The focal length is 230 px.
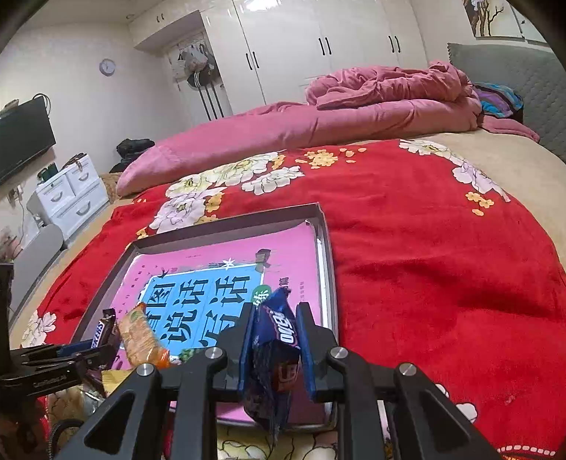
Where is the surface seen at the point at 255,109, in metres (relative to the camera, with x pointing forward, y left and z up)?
(0.840, 0.109, 0.500)

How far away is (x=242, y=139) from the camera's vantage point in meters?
0.599

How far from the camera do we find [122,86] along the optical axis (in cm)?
174.3

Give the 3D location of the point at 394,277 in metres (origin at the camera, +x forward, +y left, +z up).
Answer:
(0.181, -0.099, -0.040)

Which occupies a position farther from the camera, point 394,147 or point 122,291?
point 394,147

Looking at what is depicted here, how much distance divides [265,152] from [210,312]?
1.560 feet

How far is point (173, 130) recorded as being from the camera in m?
2.709

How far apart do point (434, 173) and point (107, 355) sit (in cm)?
49.0

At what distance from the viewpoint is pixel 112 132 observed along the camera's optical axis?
1.696 m

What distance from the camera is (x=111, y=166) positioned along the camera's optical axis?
5.653ft

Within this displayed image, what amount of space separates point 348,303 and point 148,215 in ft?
1.524

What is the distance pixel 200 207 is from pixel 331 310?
1.004 feet

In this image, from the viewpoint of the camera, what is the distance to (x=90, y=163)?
3.895 ft

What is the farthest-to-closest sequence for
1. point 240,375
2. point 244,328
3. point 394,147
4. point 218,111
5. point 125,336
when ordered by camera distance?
point 218,111 > point 394,147 > point 125,336 > point 244,328 > point 240,375

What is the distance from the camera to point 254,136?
1.960ft

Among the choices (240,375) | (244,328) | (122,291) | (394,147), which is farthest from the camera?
(394,147)

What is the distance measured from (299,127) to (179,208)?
379 millimetres

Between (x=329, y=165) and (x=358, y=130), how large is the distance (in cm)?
25.7

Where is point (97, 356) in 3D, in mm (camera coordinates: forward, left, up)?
(137, 179, -117)

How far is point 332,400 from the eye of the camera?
0.200ft

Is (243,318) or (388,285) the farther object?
(388,285)

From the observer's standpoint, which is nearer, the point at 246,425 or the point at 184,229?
the point at 246,425

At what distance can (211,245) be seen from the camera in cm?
29.7
